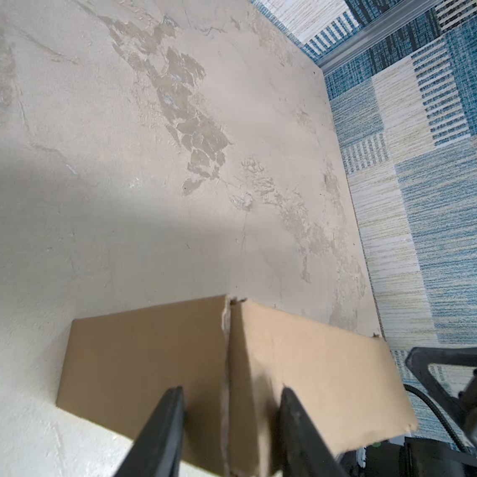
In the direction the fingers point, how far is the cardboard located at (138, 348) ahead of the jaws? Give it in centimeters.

3.4

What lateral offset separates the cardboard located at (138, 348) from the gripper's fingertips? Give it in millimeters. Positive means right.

-40

